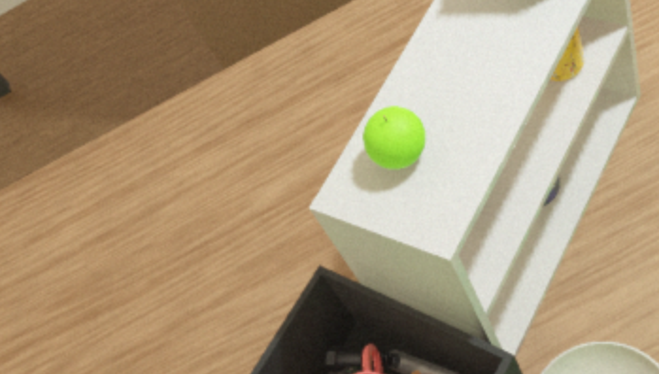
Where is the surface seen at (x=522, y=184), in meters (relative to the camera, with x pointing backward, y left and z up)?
(-1.313, -0.254, 0.004)

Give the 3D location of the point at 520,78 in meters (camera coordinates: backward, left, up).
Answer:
(-1.188, -0.229, 0.130)

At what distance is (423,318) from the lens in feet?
4.198

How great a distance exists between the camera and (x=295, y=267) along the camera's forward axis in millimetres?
1585

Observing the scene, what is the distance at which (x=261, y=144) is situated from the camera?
5.692 ft

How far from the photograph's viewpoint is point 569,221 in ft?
4.777

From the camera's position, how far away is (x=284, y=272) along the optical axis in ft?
5.205

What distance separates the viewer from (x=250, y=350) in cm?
153.5

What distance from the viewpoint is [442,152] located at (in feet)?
3.836

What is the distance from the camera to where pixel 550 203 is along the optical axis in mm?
1482

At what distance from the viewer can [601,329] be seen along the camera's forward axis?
4.504 feet
